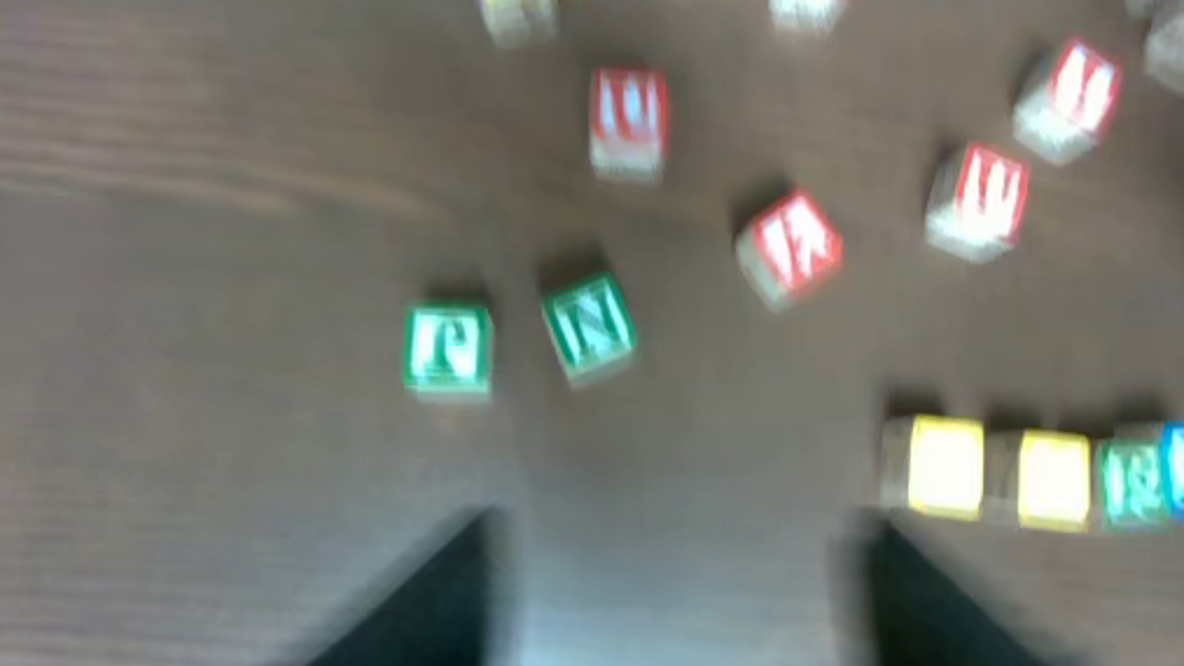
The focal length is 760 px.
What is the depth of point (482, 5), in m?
0.33
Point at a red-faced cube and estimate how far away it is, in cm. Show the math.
Position in the image: (788, 241)
Endpoints: (751, 278), (827, 221)
Apparent size = √((827 − 751)² + (278 − 221)²) = 95 px
Real size ≈ 4.1 cm
Distance = focal length × real size / apparent size = 760 × 4.1 / 95 = 32.8 cm
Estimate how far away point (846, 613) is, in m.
0.31
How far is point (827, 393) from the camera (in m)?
0.33
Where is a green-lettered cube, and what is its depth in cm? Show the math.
Position in the image: (449, 330)
Endpoints: (448, 304), (448, 398)
Apparent size = 398 − 304 = 94 px
Real size ≈ 3.5 cm
Distance = focal length × real size / apparent size = 760 × 3.5 / 94 = 28.3 cm
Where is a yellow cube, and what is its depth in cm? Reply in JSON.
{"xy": [1052, 452], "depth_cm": 30.6}
